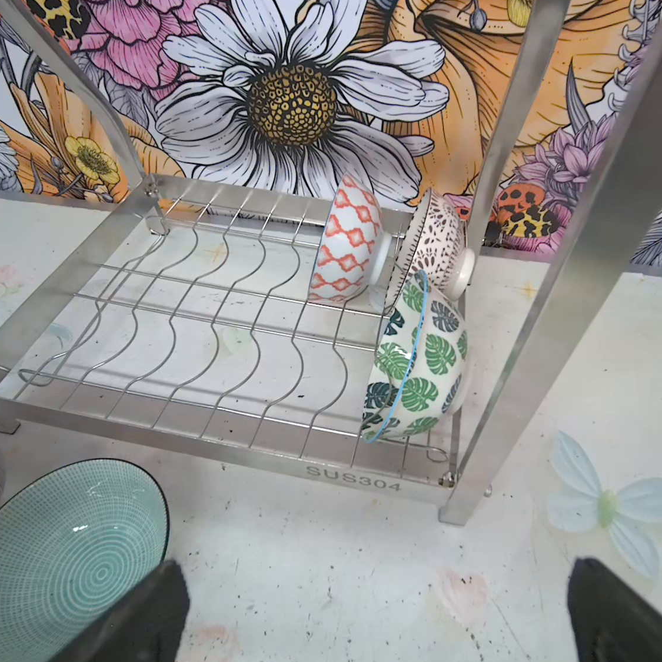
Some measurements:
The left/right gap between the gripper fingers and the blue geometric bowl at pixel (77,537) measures 20.5 centimetres to the left.
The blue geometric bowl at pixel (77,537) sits 27.2 centimetres from the camera.
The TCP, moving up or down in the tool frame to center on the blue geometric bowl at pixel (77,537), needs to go 13.9 centimetres down.
